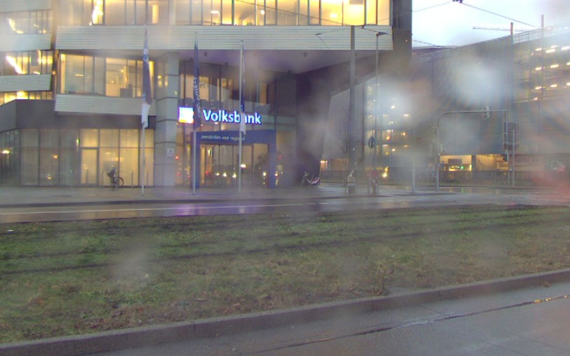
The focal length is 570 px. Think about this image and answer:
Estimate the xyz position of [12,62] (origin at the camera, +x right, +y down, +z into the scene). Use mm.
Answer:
(-25942, -10550, 52614)

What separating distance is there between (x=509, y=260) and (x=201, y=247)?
4662 mm

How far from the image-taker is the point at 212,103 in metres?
39.3

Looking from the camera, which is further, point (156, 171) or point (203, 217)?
point (156, 171)

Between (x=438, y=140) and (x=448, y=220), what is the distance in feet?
81.3

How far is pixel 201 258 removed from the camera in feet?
26.9

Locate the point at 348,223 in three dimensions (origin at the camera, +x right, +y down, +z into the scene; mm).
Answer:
(1507, 1050, 13742)

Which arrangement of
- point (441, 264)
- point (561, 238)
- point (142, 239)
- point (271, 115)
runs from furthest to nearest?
point (271, 115) → point (561, 238) → point (142, 239) → point (441, 264)

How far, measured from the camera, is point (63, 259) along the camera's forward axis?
312 inches

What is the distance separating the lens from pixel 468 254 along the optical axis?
29.2ft

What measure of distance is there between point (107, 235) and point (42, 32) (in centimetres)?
4746

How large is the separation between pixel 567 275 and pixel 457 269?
1649 mm

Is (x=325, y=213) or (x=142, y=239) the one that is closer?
(x=142, y=239)

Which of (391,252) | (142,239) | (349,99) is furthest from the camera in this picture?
(349,99)

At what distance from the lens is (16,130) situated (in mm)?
37229

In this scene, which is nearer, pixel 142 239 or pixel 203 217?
pixel 142 239

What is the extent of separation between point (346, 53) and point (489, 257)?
29931mm

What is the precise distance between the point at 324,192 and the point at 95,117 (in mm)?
18273

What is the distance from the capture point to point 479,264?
7.95 meters

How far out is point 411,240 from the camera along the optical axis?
10.0 meters

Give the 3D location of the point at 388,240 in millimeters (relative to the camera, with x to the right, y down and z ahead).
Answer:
(1882, 1089, 10433)

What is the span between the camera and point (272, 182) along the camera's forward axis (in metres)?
39.0

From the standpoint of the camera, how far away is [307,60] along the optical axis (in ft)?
129
